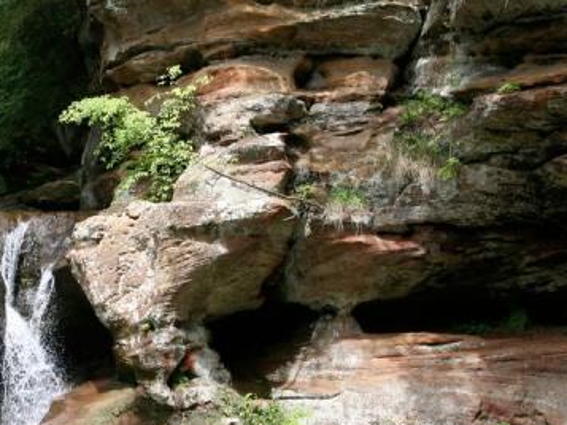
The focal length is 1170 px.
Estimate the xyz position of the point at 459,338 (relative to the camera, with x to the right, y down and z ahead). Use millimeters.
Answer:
(2014, 1444, 13496)

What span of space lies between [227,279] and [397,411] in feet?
7.98

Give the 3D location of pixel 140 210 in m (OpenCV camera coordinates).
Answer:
(-1.69, -0.03, 13.70)

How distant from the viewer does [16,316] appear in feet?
49.2

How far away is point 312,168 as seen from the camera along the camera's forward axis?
46.6 ft

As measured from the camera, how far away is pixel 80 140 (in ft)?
67.0

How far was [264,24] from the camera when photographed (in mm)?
15475

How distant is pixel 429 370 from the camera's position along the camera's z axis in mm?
13069

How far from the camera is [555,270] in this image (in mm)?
13579

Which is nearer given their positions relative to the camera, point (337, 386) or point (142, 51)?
point (337, 386)

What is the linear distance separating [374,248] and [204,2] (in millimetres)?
4464

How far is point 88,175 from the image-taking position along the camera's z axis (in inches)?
718

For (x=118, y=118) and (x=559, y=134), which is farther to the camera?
(x=118, y=118)

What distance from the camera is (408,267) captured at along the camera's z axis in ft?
45.4

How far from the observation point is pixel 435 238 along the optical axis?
13.7 m

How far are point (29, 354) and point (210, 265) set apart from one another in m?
3.05

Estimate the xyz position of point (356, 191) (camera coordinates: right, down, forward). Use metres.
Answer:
(0.87, -0.26, 13.97)

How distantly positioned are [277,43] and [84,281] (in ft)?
14.0

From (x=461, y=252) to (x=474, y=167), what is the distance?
105 cm

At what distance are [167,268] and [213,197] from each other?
1.02 metres
